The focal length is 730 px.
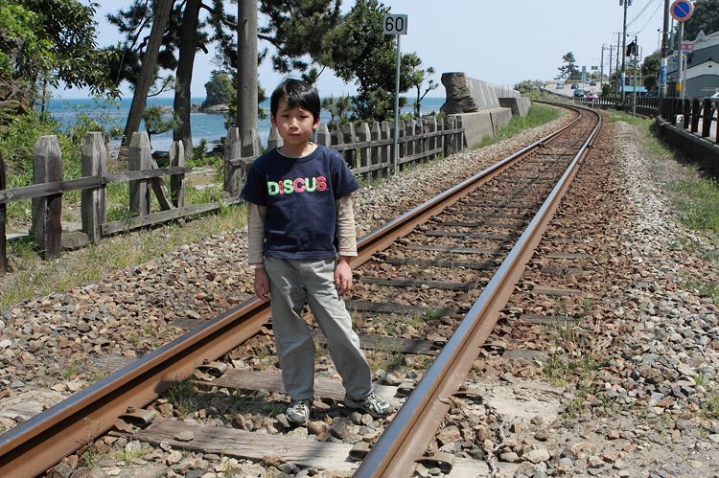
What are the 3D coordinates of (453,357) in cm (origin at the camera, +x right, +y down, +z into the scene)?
(49, 61, 378)

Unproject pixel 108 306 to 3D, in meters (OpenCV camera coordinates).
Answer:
(-1.71, 0.46, 4.99)

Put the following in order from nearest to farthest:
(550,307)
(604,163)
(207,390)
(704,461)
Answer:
1. (704,461)
2. (207,390)
3. (550,307)
4. (604,163)

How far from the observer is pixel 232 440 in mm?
3078

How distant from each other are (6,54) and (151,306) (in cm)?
710

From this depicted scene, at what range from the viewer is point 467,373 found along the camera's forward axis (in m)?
3.73

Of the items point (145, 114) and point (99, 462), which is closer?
point (99, 462)

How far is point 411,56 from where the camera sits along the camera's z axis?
2816 cm

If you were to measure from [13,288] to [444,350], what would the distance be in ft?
10.7

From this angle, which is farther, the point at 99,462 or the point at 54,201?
the point at 54,201

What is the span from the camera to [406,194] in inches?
412

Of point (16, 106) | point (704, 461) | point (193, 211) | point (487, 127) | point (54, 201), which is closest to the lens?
point (704, 461)

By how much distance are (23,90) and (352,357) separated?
9.22 m

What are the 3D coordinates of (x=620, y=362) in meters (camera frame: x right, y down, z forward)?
(1.40, 0.66, 3.91)

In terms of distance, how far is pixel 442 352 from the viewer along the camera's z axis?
3773mm

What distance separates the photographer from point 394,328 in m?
4.61

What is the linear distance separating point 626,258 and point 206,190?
5.53m

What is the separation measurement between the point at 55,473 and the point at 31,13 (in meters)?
9.58

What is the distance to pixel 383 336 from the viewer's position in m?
4.39

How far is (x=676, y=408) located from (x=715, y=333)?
1.22m

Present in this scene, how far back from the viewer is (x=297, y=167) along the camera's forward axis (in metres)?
3.17

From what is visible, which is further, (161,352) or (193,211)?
(193,211)

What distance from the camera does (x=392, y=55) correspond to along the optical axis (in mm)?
27188
